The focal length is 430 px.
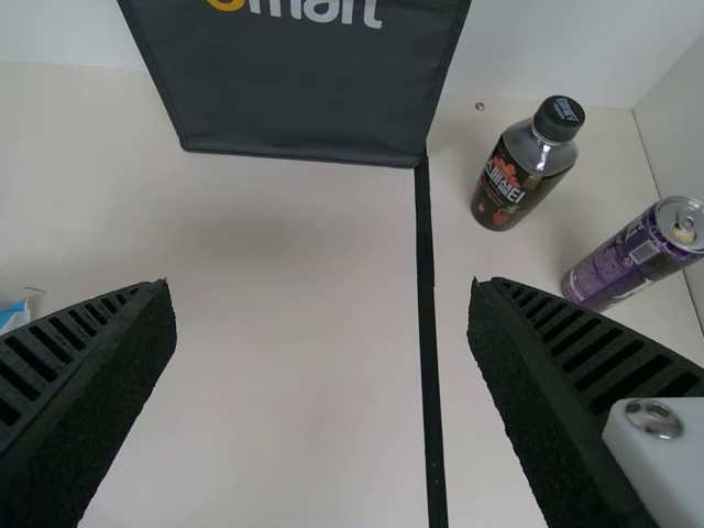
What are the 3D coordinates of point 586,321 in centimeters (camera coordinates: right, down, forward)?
(4.6, 1.2, 8.5)

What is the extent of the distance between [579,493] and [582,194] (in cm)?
56.5

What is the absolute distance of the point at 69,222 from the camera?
1.561 feet

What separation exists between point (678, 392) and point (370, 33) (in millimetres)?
385

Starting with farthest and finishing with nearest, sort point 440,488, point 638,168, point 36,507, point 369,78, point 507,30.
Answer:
point 638,168, point 507,30, point 369,78, point 440,488, point 36,507

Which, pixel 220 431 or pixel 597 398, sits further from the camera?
pixel 220 431

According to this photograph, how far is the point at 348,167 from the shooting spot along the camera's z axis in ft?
1.759

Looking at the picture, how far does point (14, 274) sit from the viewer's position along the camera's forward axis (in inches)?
17.57

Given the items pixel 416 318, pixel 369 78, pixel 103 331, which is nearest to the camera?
pixel 103 331

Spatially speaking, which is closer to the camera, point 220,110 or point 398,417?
point 398,417

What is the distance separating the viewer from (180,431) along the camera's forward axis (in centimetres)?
39.4

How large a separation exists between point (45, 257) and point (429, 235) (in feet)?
1.379

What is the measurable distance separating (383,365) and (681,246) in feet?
0.908

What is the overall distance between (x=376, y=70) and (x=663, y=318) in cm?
41.7

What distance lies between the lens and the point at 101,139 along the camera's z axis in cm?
52.7

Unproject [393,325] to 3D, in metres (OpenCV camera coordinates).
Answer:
(0.042, 0.064, 0.453)

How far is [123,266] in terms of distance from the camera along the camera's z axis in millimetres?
458

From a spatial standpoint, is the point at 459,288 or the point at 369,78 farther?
the point at 459,288

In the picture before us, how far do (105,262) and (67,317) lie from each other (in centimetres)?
42.4

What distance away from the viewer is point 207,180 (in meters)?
0.512

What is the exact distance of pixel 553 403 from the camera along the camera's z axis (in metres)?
0.070

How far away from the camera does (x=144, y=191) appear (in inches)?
19.66

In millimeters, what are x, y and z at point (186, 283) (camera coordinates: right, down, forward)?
(-176, 21, 456)
